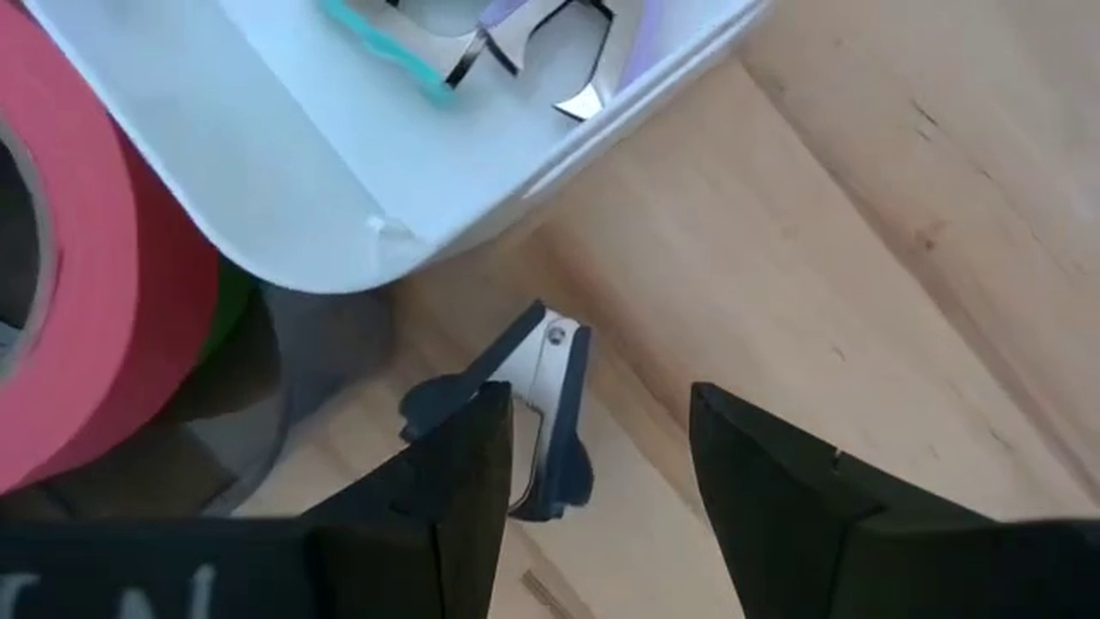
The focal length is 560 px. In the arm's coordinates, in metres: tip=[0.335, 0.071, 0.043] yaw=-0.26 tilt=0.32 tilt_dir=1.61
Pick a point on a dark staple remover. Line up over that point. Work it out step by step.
Dark staple remover: pixel (540, 408)
Spot straight below the gripper: (607, 371)
Gap right in the image: about -0.018 m
Gap up in the image: about -0.007 m
Image right, in the arm's axes = (cos(yaw), sin(yaw)) = (cos(-0.26), sin(-0.26)) = (0.966, -0.257)
Image up, in the arm's axes = (-sin(yaw), cos(yaw)) = (0.257, 0.966)
Move = gap right * image right + gap up * image up = -0.018 * (0.966, -0.257) + (-0.007) * (0.257, 0.966) = (-0.019, -0.002) m
Target = tip + move = (0.335, 0.071) + (-0.019, -0.002) = (0.316, 0.069) m
Distance to move = sqrt((-0.019)^2 + (-0.002)^2) = 0.019 m
Already lined up (within 0.02 m)? 0.019 < 0.02, so yes
